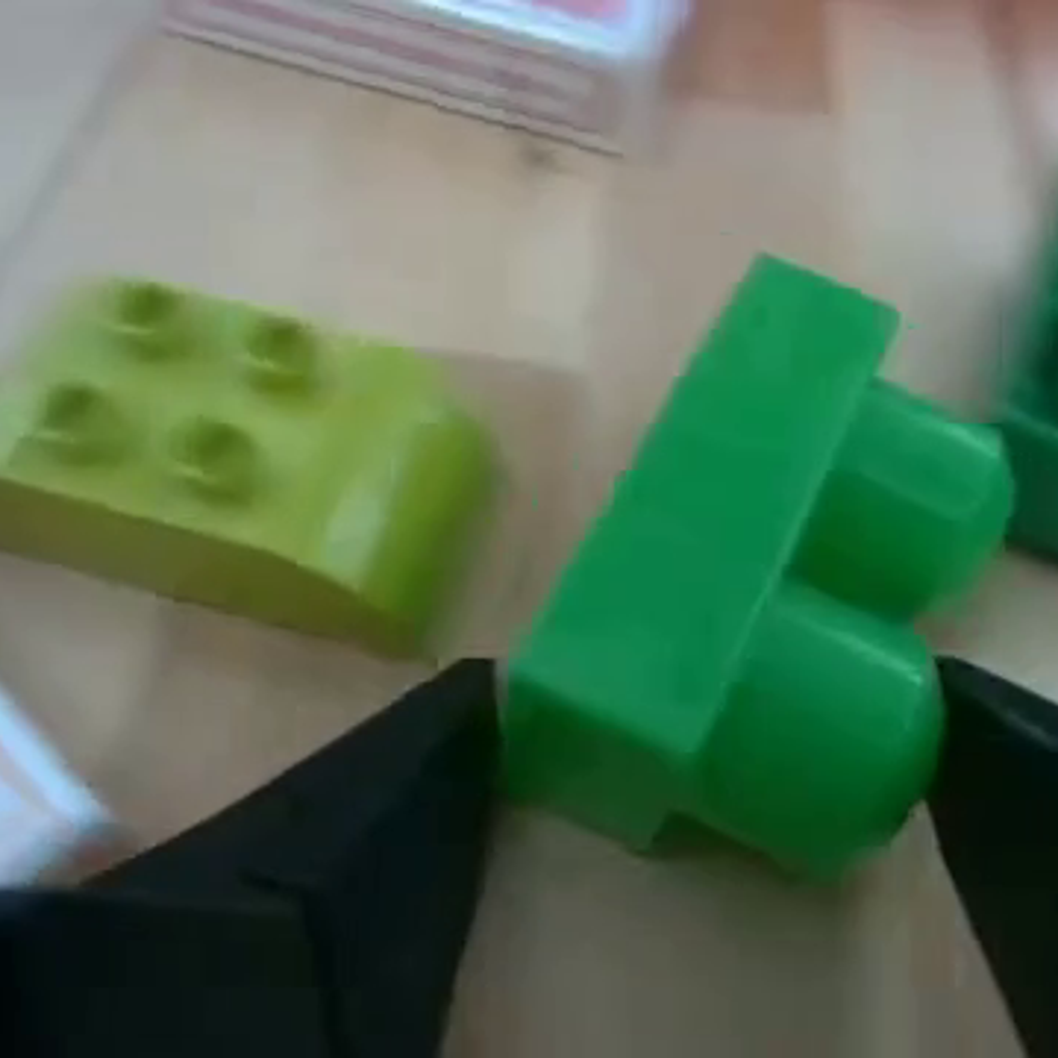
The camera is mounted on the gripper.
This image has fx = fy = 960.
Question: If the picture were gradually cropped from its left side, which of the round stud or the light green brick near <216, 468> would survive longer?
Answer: the round stud

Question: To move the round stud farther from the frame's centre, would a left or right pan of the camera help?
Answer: left

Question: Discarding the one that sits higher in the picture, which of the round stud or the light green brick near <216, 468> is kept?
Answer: the round stud

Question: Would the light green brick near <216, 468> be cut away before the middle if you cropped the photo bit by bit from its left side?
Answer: yes

